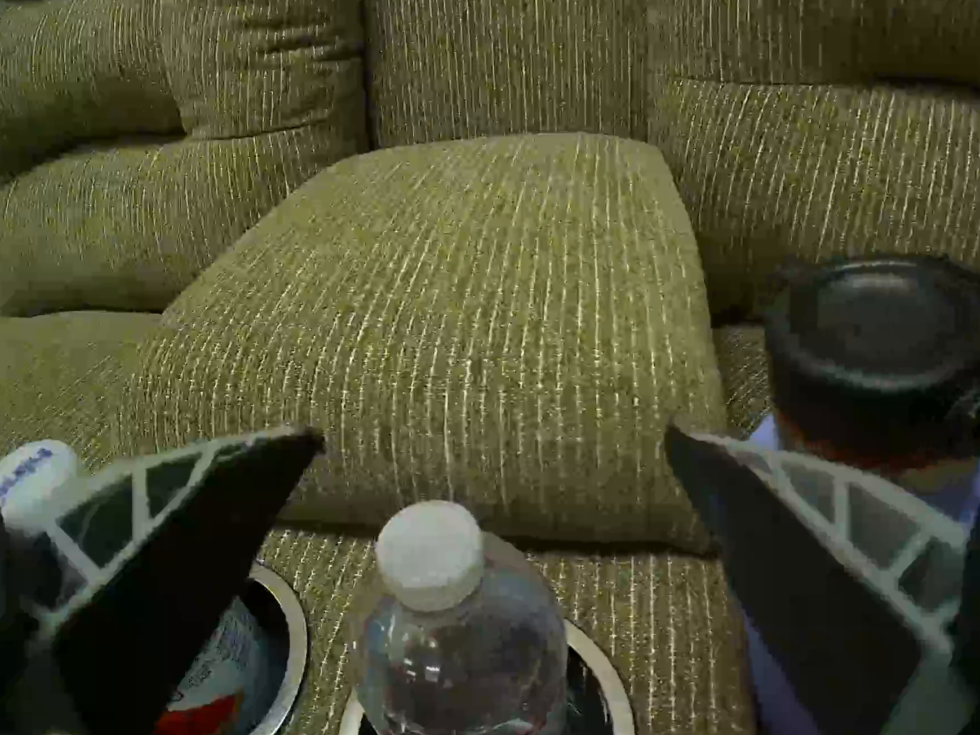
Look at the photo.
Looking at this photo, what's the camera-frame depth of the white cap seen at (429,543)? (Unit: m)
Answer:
0.130 meters
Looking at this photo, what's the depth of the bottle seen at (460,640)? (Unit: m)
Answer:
0.127 meters
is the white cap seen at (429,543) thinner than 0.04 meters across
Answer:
yes
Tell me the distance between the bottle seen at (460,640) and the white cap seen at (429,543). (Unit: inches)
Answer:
1.0 inches
